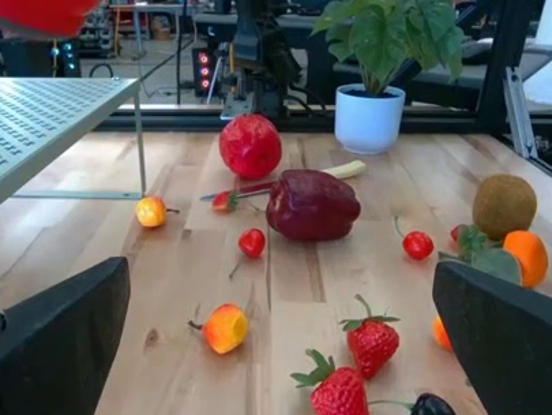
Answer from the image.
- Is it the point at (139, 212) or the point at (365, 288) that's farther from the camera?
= point at (139, 212)
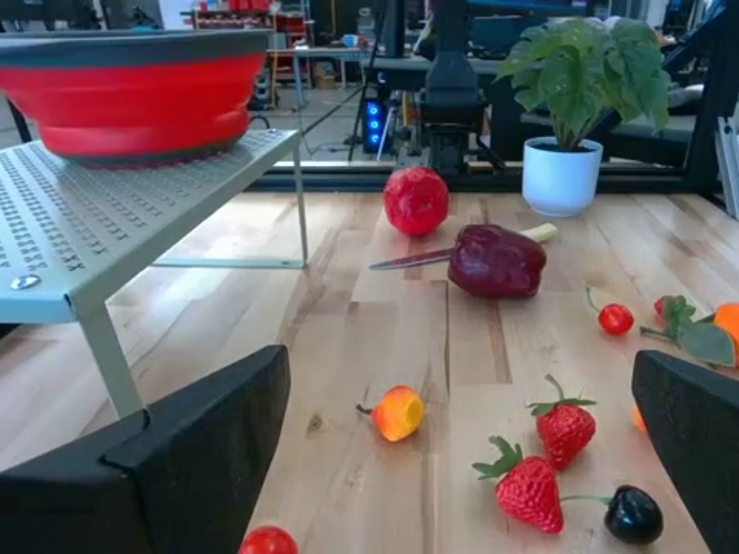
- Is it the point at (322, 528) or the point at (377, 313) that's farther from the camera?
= point at (377, 313)
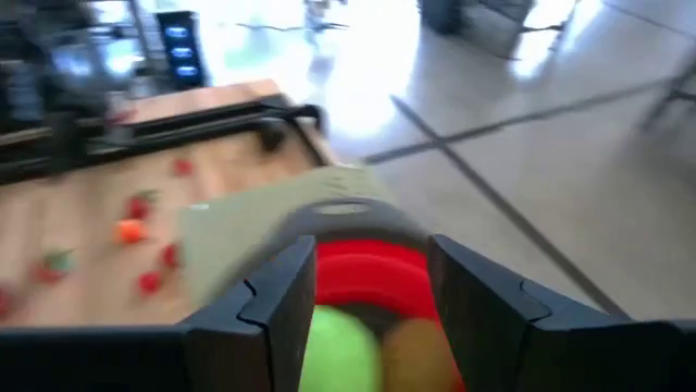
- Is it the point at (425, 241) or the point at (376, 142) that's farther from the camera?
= point at (376, 142)
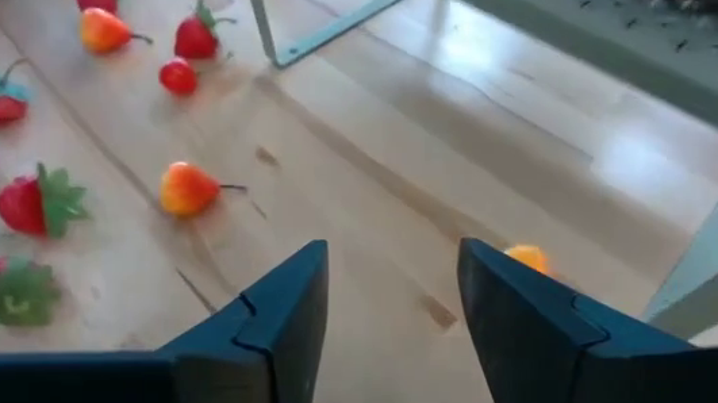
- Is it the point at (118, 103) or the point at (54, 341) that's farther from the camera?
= point at (118, 103)
